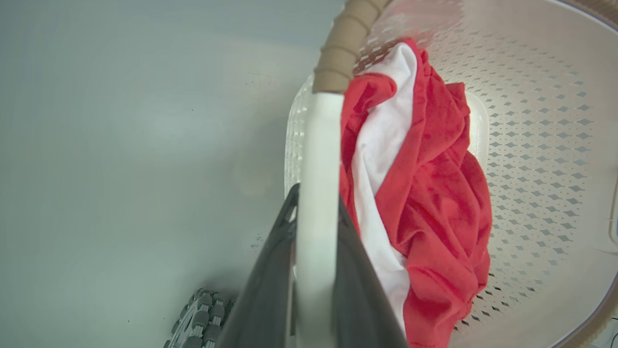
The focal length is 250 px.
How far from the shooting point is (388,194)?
0.468ft

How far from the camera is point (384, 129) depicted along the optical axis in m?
0.145

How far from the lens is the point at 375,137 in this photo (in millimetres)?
143

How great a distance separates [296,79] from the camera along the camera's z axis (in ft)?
1.176

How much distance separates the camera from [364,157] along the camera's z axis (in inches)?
5.58

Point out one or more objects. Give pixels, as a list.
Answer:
- handle [318,141]

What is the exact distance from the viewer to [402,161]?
144 millimetres

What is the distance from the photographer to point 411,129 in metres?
0.151

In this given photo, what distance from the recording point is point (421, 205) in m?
0.154
